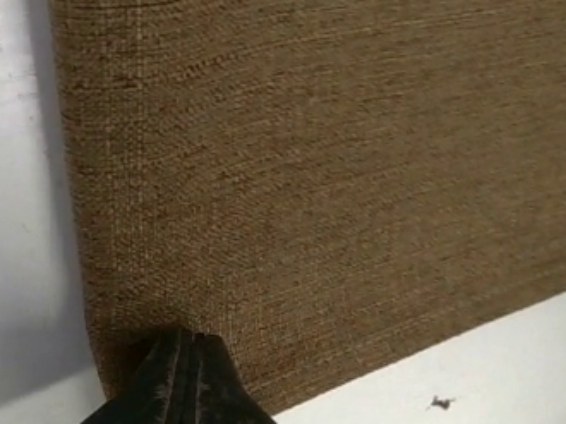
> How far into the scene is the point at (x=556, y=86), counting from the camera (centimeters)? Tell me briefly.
The range from the camera to the point at (x=556, y=86) is 18.9 cm.
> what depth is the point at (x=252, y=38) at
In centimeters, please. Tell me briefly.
The distance between the lens and the point at (x=252, y=38) is 13.1 cm.
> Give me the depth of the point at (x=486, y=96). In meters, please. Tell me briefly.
The z-distance from the camera to the point at (x=486, y=96) is 0.175 m.
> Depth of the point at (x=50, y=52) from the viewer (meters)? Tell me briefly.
The depth of the point at (x=50, y=52) is 0.110 m.
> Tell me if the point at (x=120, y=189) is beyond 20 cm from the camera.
No
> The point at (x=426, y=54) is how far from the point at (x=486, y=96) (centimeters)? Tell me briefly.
The distance of the point at (x=486, y=96) from the point at (x=426, y=54) is about 2.6 cm.
